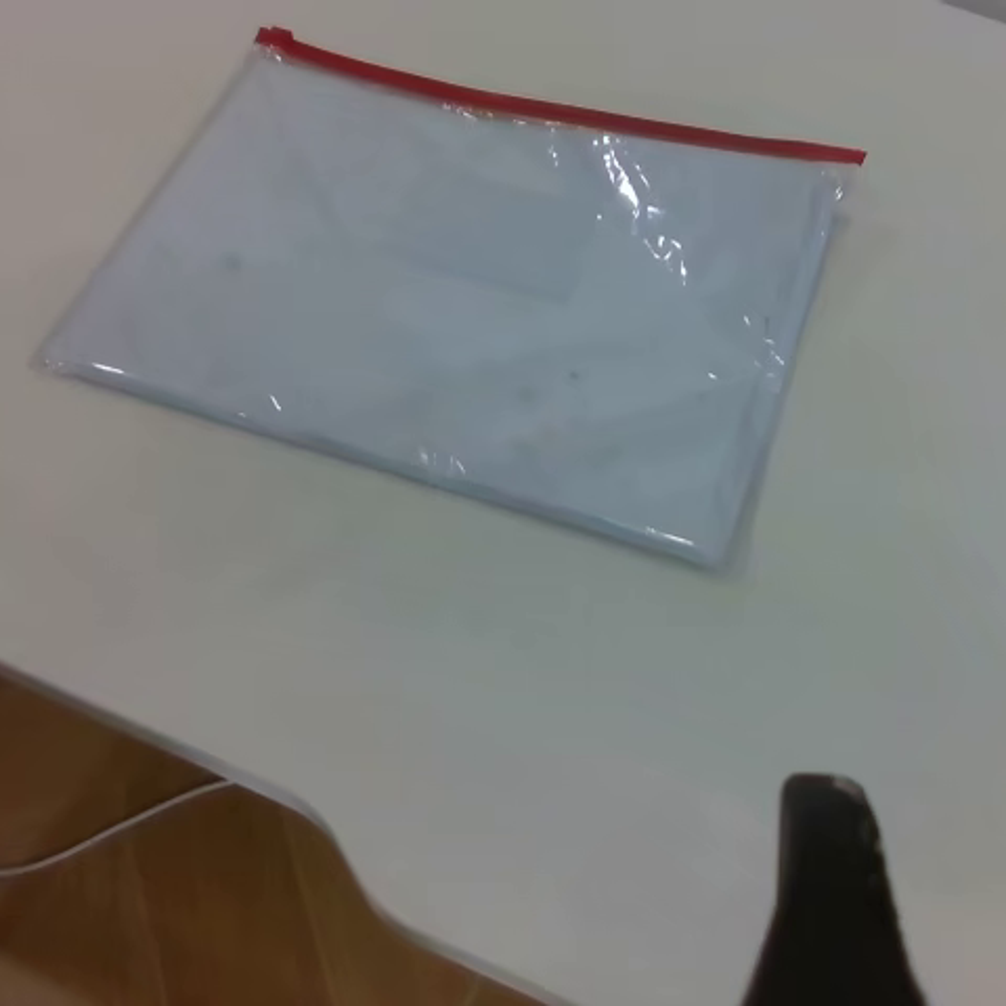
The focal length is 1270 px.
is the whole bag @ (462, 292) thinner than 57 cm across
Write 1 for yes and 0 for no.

1

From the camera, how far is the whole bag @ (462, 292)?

60.2 cm.

